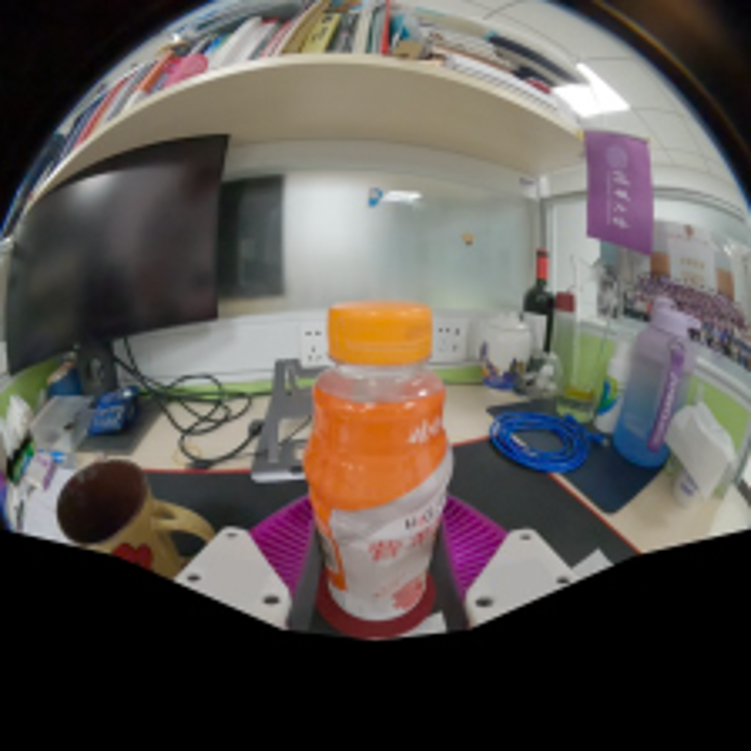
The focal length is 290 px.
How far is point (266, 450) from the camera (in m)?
0.335
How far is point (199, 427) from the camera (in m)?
0.391
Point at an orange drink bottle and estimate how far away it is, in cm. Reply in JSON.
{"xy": [380, 460], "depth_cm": 8.8}
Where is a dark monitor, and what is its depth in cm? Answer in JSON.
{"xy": [165, 212], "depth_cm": 30.5}
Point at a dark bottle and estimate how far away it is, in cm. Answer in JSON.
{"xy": [538, 303], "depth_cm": 52.2}
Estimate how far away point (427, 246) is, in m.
0.521
